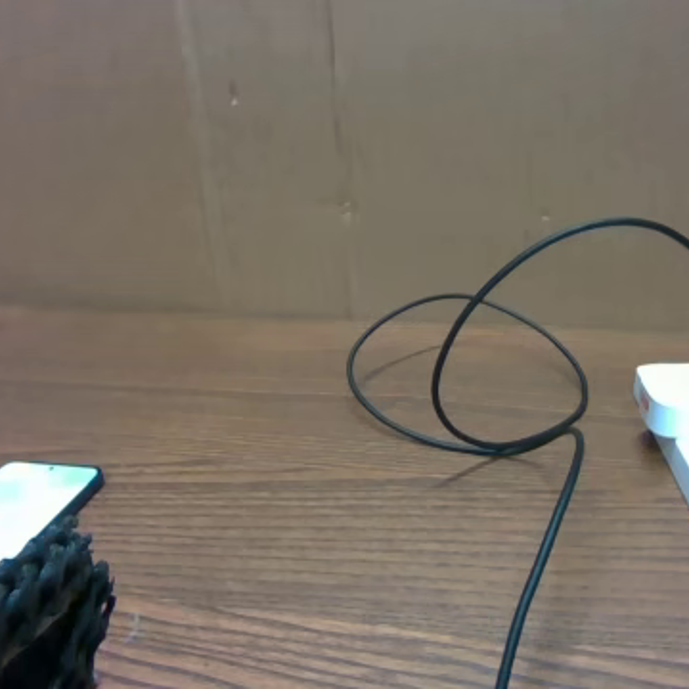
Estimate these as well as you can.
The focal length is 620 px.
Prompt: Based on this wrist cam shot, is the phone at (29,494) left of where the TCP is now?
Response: Yes.

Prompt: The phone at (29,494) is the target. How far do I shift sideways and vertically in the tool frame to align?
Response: The gripper should go 24.9 centimetres left and 17.8 centimetres down.

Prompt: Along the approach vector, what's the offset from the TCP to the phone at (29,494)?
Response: Looks like 24.1 centimetres.

